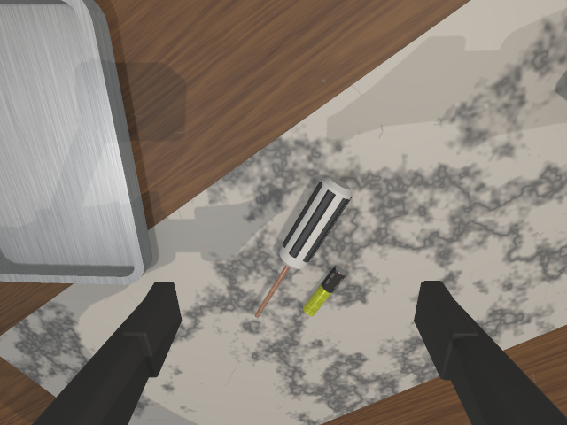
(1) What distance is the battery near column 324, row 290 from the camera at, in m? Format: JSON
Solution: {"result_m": 0.234}
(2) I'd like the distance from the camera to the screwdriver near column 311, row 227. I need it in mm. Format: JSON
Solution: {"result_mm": 200}
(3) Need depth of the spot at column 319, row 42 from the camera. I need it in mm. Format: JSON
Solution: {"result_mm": 180}
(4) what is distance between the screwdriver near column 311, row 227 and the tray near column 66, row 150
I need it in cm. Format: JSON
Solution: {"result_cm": 16.5}
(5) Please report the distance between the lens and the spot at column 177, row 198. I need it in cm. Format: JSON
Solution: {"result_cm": 22.1}
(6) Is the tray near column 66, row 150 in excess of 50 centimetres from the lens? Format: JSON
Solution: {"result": false}
